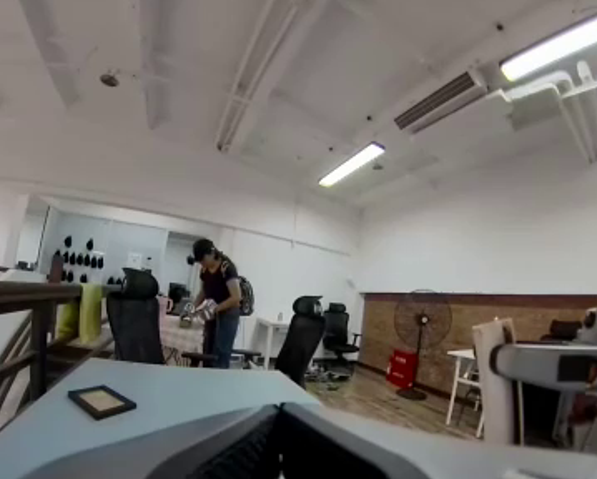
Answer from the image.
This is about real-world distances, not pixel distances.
Prompt: The spot at pixel column 353, row 250 to the spot at pixel column 499, row 281, how far?
Response: From the spot at pixel column 353, row 250 to the spot at pixel column 499, row 281 it is 2.63 m.

Prompt: Is the spot at pixel column 200, row 197 out past 7 m from the camera?
Response: No.

Prompt: What distance separates the spot at pixel column 353, row 250 from the camera?
Response: The depth of the spot at pixel column 353, row 250 is 4.81 m.

Prompt: Does the spot at pixel column 401, row 403 appear closer to the camera than the spot at pixel column 162, row 183 in this picture?
Response: Yes.

